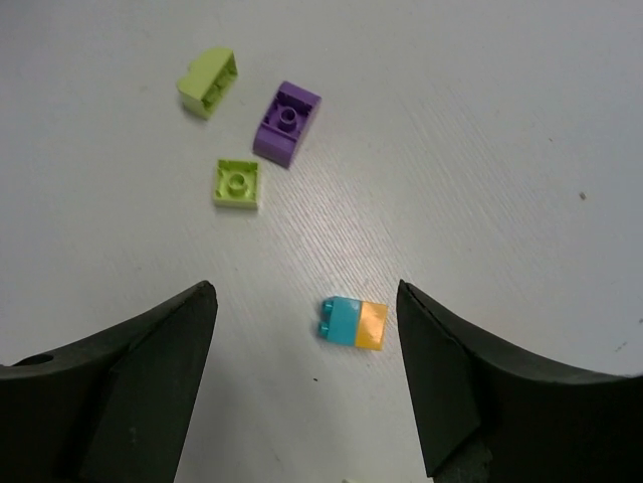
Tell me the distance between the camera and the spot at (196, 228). Around 30.1 centimeters.
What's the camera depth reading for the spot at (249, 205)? Around 29.6 centimeters.
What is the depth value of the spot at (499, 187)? Around 32.8 centimeters.
